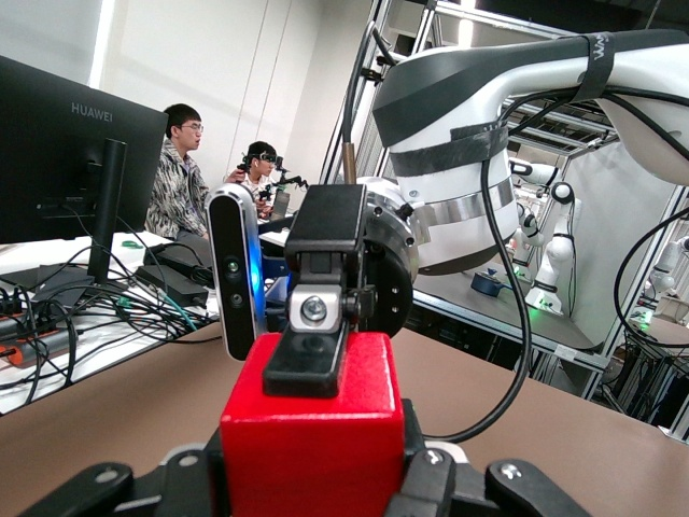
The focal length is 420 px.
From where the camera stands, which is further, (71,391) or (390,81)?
(71,391)

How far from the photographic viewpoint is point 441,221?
0.33 meters

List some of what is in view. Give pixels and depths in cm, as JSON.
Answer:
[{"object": "block", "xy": [312, 448], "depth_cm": 10.7}]

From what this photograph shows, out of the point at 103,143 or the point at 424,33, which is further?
the point at 424,33

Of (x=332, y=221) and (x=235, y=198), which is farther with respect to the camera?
(x=235, y=198)

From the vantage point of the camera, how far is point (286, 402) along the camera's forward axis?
4.39 inches

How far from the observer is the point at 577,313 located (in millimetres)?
2090

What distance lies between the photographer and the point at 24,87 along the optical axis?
0.70 m

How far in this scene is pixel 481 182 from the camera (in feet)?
1.04

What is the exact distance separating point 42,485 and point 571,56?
0.64 meters

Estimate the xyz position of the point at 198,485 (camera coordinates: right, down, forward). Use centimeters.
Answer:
(-3.6, 5.4, 10.1)

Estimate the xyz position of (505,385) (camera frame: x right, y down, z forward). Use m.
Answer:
(0.417, 0.323, 1.101)

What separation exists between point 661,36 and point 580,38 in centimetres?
5.6

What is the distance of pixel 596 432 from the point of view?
981 millimetres

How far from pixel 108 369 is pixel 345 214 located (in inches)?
25.79

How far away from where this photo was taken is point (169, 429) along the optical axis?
22.53 inches

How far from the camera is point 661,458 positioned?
3.136 ft

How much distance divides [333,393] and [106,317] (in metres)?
0.84
